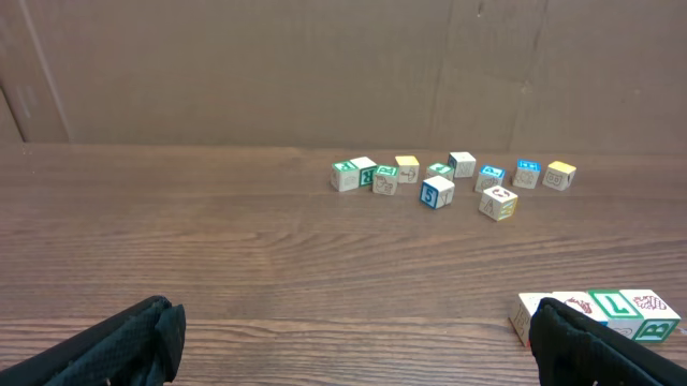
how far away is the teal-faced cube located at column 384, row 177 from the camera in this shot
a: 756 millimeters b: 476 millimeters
b: 476 millimeters
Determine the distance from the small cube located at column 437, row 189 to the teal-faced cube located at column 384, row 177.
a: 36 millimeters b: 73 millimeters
b: 73 millimeters
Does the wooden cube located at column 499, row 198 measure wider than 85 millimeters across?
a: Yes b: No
b: No
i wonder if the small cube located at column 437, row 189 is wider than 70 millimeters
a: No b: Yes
a: No
